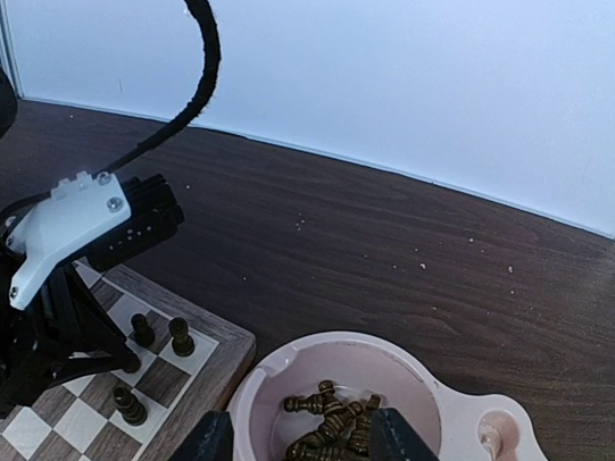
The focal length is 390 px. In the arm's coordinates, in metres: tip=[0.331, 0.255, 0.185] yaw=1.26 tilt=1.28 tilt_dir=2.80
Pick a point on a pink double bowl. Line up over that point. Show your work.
Pink double bowl: pixel (480, 436)
Spot straight below the gripper: below the picture
Offset right in the picture ≈ 0.128 m
Offset up in the picture ≈ 0.030 m
Picture right, in the arm's axes = (cos(yaw), sin(yaw)) = (cos(1.26), sin(1.26)) = (0.306, 0.952)
Picture up, in the arm's axes = (-sin(yaw), cos(yaw)) = (-0.952, 0.306)
Move = offset right × picture right + offset up × picture up = 0.128 × (0.306, 0.952) + 0.030 × (-0.952, 0.306) = (0.011, 0.131) m
Target = tip + move = (0.331, 0.255) + (0.011, 0.131) = (0.342, 0.386) m
Distance to move = √(0.011² + 0.131²) = 0.131 m
Already lined up (within 0.02 m)? 0.131 ≥ 0.02, so no
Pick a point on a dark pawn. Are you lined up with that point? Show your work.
Dark pawn: pixel (134, 412)
Spot straight below the gripper: below the picture
Offset right in the picture ≈ -0.096 m
Offset up in the picture ≈ 0.046 m
Picture right, in the arm's axes = (cos(yaw), sin(yaw)) = (cos(1.26), sin(1.26)) = (0.306, 0.952)
Picture up, in the arm's axes = (-sin(yaw), cos(yaw)) = (-0.952, 0.306)
Move = offset right × picture right + offset up × picture up = -0.096 × (0.306, 0.952) + 0.046 × (-0.952, 0.306) = (-0.073, -0.077) m
Target = tip + move = (0.331, 0.255) + (-0.073, -0.077) = (0.258, 0.178) m
Distance to move = √((-0.073)² + (-0.077)²) = 0.106 m
Lined up (within 0.02 m)? 0.106 ≥ 0.02, so no
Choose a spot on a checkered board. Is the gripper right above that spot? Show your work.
Checkered board: pixel (66, 446)
Spot straight below the gripper: below the picture
Offset right in the picture ≈ -0.145 m
Offset up in the picture ≈ 0.016 m
Picture right, in the arm's axes = (cos(yaw), sin(yaw)) = (cos(1.26), sin(1.26)) = (0.306, 0.952)
Picture up, in the arm's axes = (-sin(yaw), cos(yaw)) = (-0.952, 0.306)
Move = offset right × picture right + offset up × picture up = -0.145 × (0.306, 0.952) + 0.016 × (-0.952, 0.306) = (-0.060, -0.133) m
Target = tip + move = (0.331, 0.255) + (-0.060, -0.133) = (0.271, 0.122) m
Distance to move = √((-0.060)² + (-0.133)²) = 0.146 m
Lined up (within 0.02 m)? 0.146 ≥ 0.02, so no
